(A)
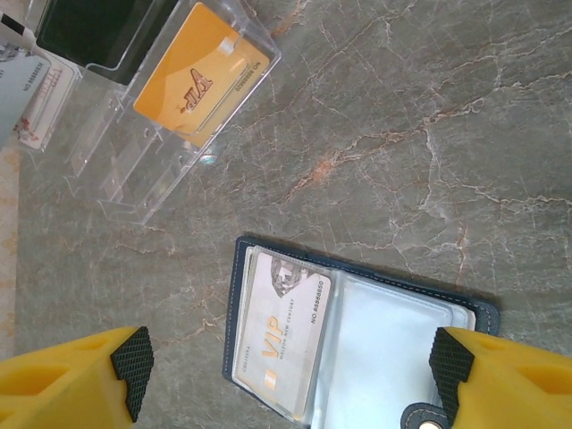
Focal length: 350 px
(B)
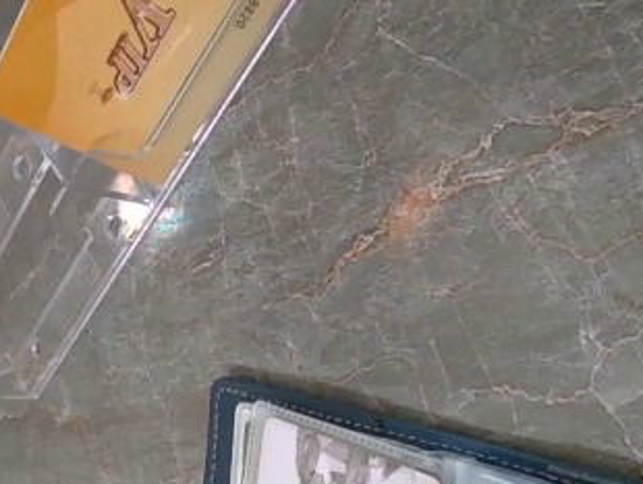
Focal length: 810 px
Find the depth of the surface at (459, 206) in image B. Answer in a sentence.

The distance between the lens and the surface at (459, 206) in image B is 18.6 centimetres.

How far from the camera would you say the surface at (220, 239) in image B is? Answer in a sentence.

Relative to the camera, the surface at (220, 239) in image B sits at a depth of 23.5 centimetres.

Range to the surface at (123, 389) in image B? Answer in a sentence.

The camera is separated from the surface at (123, 389) in image B by 26.3 centimetres.

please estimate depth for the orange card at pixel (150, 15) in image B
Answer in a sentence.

The depth of the orange card at pixel (150, 15) in image B is 21.3 centimetres.

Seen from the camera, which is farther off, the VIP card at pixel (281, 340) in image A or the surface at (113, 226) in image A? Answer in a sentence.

Comparing how far the VIP card at pixel (281, 340) in image A and the surface at (113, 226) in image A are from the camera, the farther is the surface at (113, 226) in image A.

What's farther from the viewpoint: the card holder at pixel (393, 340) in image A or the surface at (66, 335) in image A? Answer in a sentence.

Looking at the card holder at pixel (393, 340) in image A and the surface at (66, 335) in image A, the one further back is the surface at (66, 335) in image A.

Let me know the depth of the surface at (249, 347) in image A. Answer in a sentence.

Relative to the camera, the surface at (249, 347) in image A sits at a depth of 22.7 centimetres.

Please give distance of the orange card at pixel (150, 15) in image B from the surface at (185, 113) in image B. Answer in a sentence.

The 3D distance between the orange card at pixel (150, 15) in image B and the surface at (185, 113) in image B comes to 3.1 centimetres.

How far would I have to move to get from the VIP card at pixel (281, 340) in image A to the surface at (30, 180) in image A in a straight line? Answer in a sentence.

The VIP card at pixel (281, 340) in image A and the surface at (30, 180) in image A are 48.5 centimetres apart.

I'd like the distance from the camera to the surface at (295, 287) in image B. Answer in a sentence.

The surface at (295, 287) in image B lies at roughly 21.6 centimetres from the camera.

